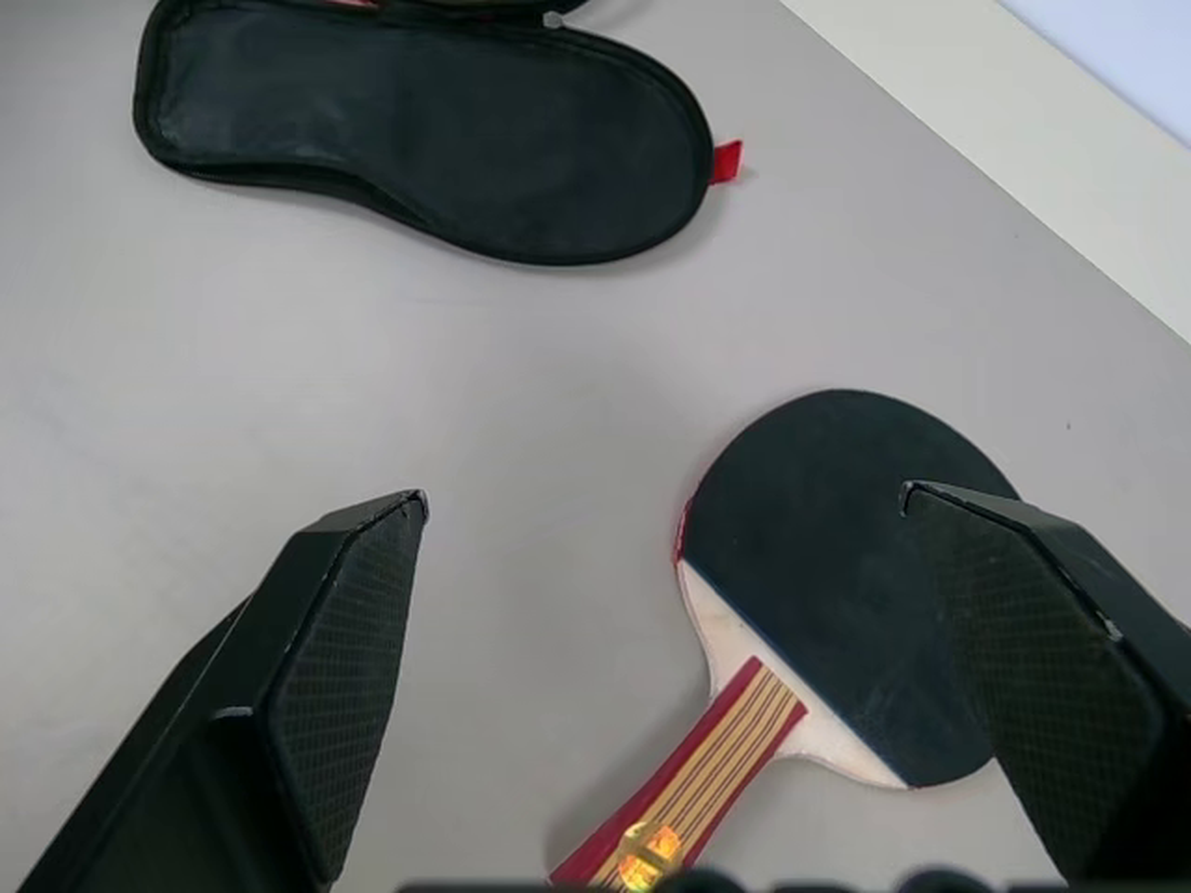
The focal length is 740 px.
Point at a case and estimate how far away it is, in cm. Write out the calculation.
Pixel: (412, 140)
Edge pixels: (138, 133), (709, 133)
Size in pixels = 709 - 138 = 571 px
True size ≈ 26.5 cm
Depth = focal length · true size / size in pixels = 740 · 26.5 / 571 = 34.3 cm
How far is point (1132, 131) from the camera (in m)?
0.431
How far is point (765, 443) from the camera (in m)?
0.306
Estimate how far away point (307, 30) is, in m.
0.348
